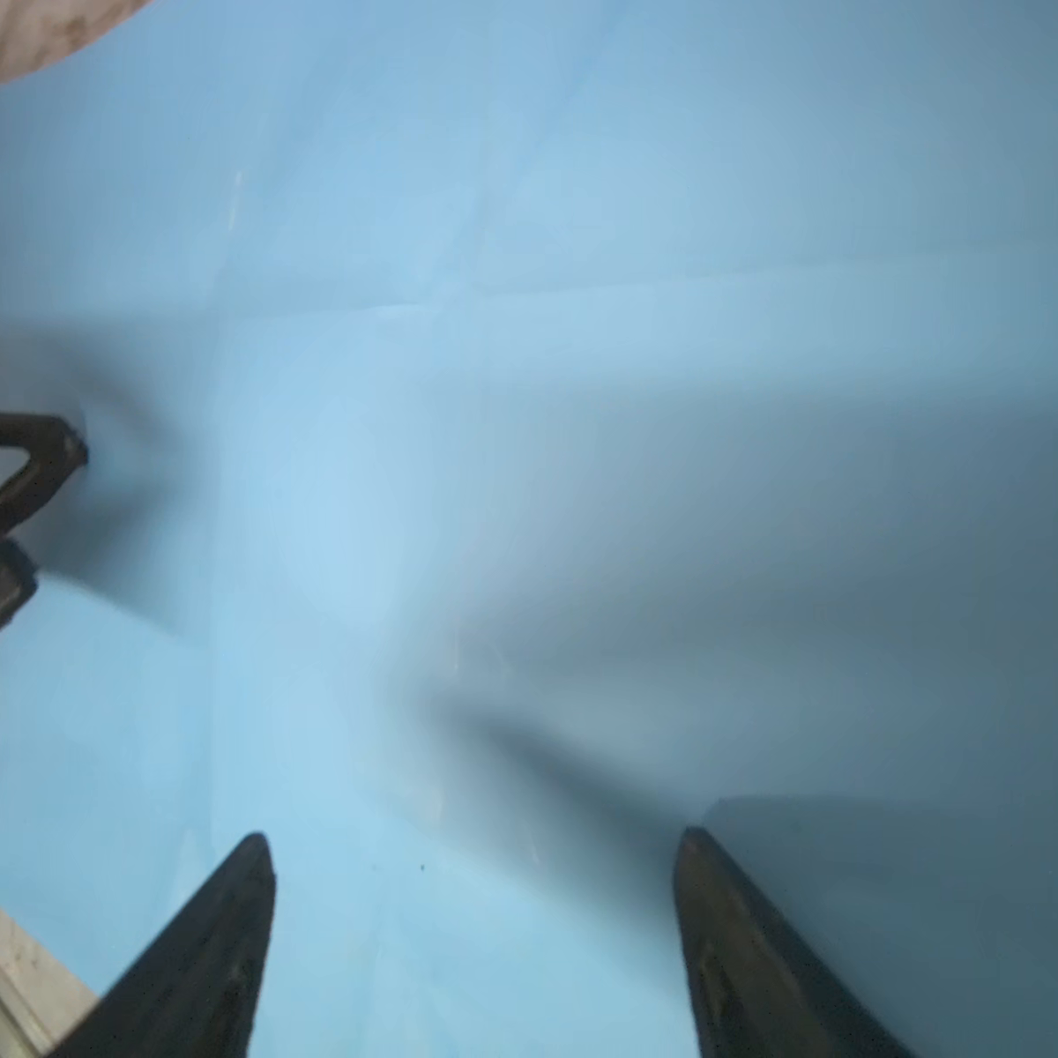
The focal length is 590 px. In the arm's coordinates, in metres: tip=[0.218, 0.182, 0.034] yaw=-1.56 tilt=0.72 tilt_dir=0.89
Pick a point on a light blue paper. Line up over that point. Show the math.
Light blue paper: pixel (696, 398)
Spot straight below the gripper: (527, 810)
Gap right in the image ≈ 0.030 m
Gap up in the image ≈ 0.068 m
Image right, in the arm's axes = (cos(yaw), sin(yaw)) = (cos(-1.56), sin(-1.56)) = (0.011, -1.000)
Image up, in the arm's axes = (-sin(yaw), cos(yaw)) = (1.000, 0.011)
Move = gap right * image right + gap up * image up = 0.030 * (0.011, -1.000) + 0.068 * (1.000, 0.011) = (0.068, -0.029) m
New position = tip + move = (0.218, 0.182) + (0.068, -0.029) = (0.286, 0.153) m
Length of the move = sqrt(0.068^2 + (-0.029)^2) = 0.074 m
Lined up to begin with (within 0.02 m)? 0.074 >= 0.02, so no
